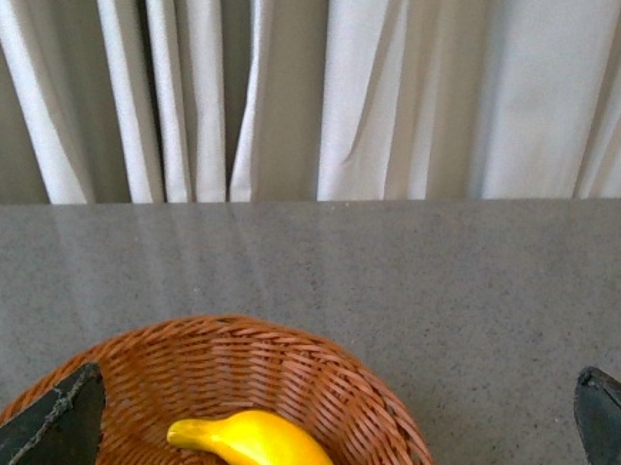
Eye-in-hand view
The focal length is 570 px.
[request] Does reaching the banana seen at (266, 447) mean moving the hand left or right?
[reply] Left.
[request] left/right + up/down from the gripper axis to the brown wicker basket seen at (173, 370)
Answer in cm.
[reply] Left 8.6 cm, down 18.0 cm.
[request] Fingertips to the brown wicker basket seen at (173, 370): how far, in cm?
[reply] 28.7 cm.
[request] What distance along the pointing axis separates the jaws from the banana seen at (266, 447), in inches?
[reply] 5.4 in.
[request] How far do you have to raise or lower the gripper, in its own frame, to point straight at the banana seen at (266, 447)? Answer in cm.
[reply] Down 17.5 cm.
